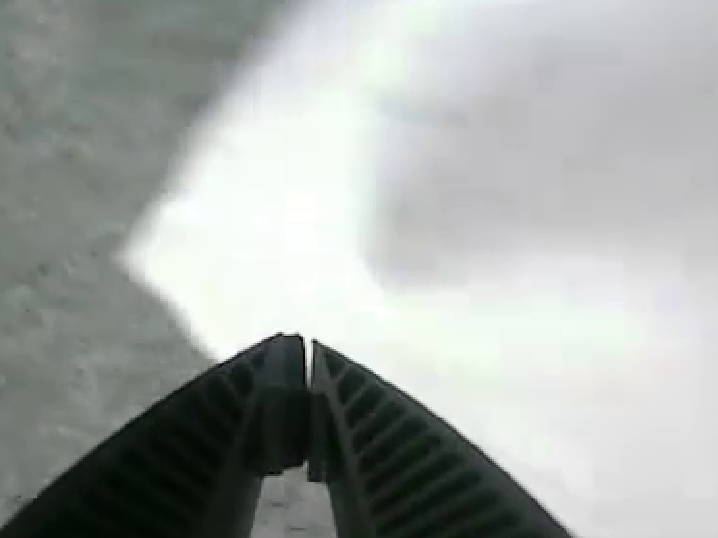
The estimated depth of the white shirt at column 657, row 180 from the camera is 16.1 centimetres.
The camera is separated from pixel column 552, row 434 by 19.8 centimetres.
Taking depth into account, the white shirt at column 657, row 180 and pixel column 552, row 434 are 6.6 centimetres apart.
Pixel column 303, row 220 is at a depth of 17.0 centimetres.
